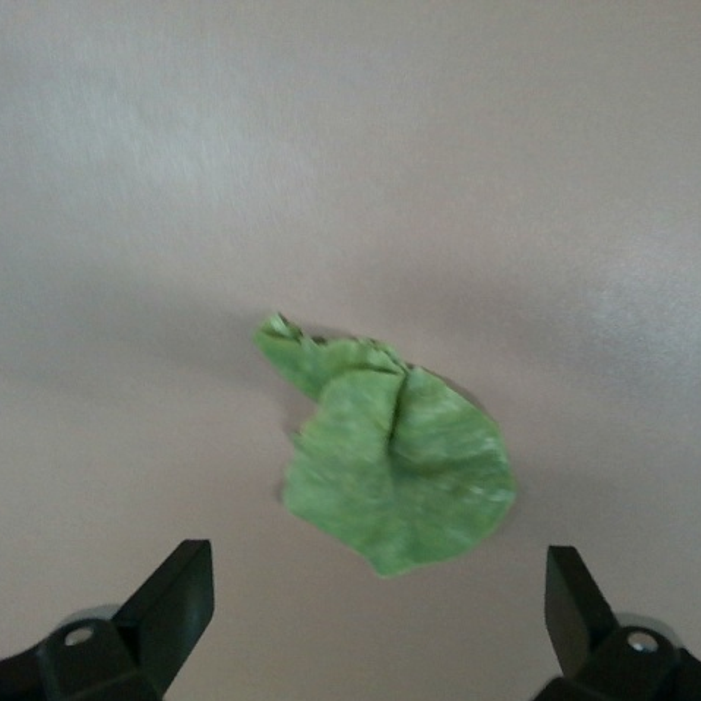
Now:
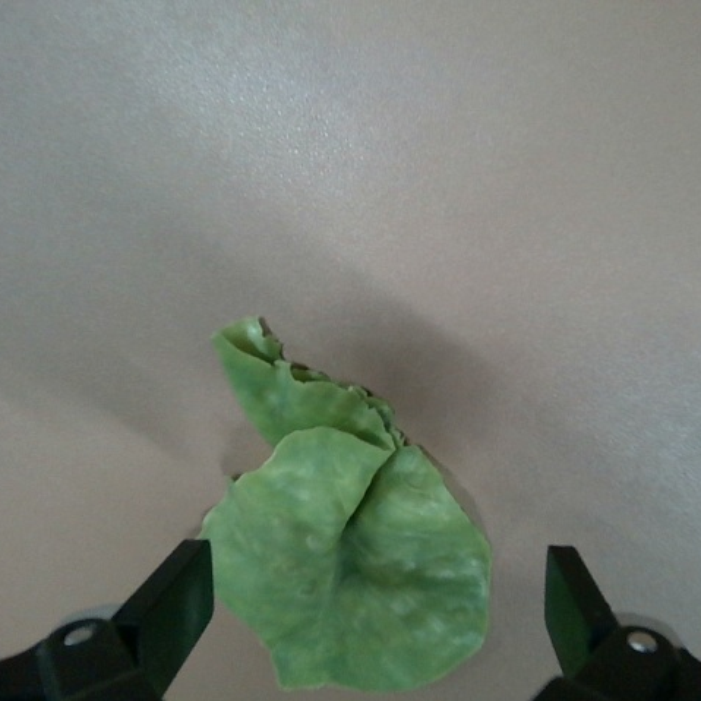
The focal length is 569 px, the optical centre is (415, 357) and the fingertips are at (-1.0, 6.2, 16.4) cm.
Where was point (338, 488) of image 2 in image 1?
[373, 412]
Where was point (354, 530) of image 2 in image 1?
[395, 441]
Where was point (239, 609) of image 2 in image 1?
[330, 527]
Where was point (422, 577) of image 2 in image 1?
[454, 461]
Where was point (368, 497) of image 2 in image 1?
[397, 414]
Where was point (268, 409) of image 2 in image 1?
[305, 374]
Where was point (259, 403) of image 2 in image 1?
[297, 372]
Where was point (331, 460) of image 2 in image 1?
[361, 393]
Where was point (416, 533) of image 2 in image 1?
[439, 429]
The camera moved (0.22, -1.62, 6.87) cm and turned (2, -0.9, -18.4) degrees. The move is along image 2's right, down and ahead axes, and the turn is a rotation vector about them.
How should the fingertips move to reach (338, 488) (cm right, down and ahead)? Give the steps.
Same point in image 1: (373, 412)
Lens distortion: small
With the camera's turn undone = (373, 412) rotated by (-2, 0.9, 18.4) degrees = (363, 417)
Disparity in y = 417 - 488 = -71 px
Pixels from centre = 417 - 357 = 60 px
Depth = (focal length * move down - pixels from centre * move ahead) / disparity = (569 * (-1.62) - 60 * 6.87) / (-71) = (-921.78 - 412.2) / (-71) = -1333.98 / (-71) = 18.8 cm
Right of the camera = (x - centre x) * depth / focal length = (338 - 415) * 18.8 / 569 = -2.5 cm
Down from the camera = (y - centre y) * depth / focal length = (488 - 357) * 18.8 / 569 = 4.3 cm
Offset = (right, down, depth) - fingertips = (-2.5, 4.3, 18.8) - (-1.0, 6.2, 16.4) = (-1.5, -1.9, 2.4) cm
Between the fingers? no
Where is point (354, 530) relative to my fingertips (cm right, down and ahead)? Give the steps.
Same point in image 1: (395, 441)
Lens distortion: small
With the camera's turn undone = (395, 441) rotated by (-2, 0.9, 18.4) degrees = (375, 452)
Disparity in y = 452 - 530 = -78 px
Pixels from centre = 452 - 357 = 95 px
Depth = (focal length * move down - pixels from centre * move ahead) / disparity = (569 * (-1.62) - 95 * 6.87) / (-78) = (-921.78 - 652.65) / (-78) = -1574.43 / (-78) = 20.2 cm
Right of the camera = (x - centre x) * depth / focal length = (354 - 415) * 20.2 / 569 = -2.2 cm
Down from the camera = (y - centre y) * depth / focal length = (530 - 357) * 20.2 / 569 = 6.1 cm
Offset = (right, down, depth) - fingertips = (-2.2, 6.1, 20.2) - (-1.0, 6.2, 16.4) = (-1.2, -0.1, 3.8) cm
Between the fingers? no
